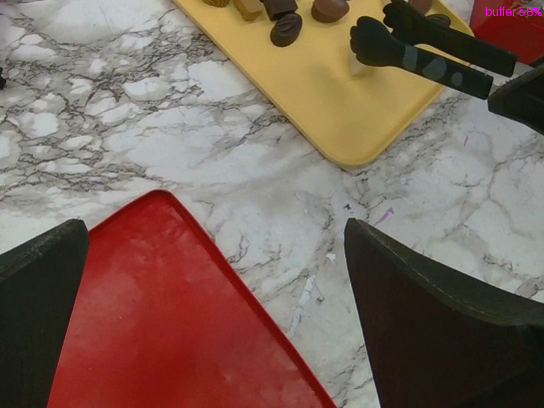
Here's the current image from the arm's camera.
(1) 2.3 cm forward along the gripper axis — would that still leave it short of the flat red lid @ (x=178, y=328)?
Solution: yes
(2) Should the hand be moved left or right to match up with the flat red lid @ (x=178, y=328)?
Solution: Left, as far as I can tell.
